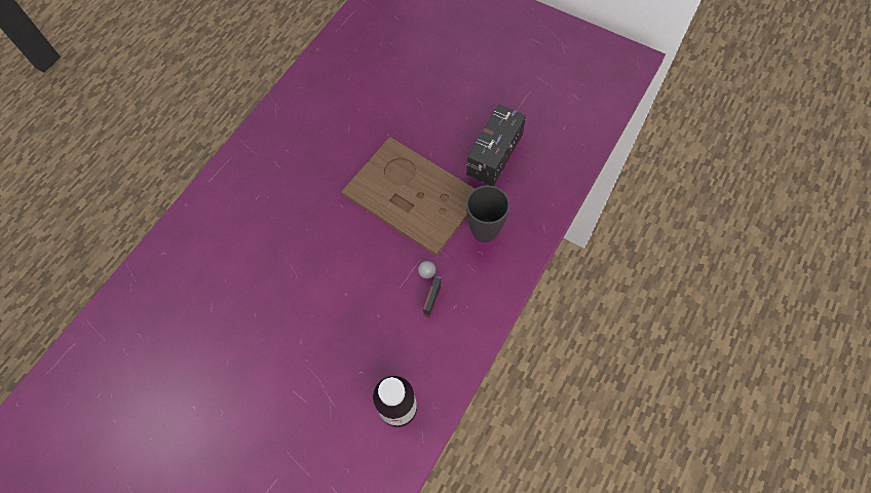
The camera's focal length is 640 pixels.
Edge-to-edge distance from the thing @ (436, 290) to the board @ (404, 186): 4 cm
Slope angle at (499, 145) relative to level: 0°
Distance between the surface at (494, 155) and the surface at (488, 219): 9 cm
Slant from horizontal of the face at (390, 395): 0°
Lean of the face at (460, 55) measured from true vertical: 90°
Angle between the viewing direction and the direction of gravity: 25°
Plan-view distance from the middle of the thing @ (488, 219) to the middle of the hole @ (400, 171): 16 cm
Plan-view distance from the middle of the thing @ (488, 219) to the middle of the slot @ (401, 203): 13 cm
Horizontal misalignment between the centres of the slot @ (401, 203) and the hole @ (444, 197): 6 cm
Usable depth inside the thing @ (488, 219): 8 cm
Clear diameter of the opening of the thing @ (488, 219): 5 cm
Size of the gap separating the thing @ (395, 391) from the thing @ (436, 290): 10 cm
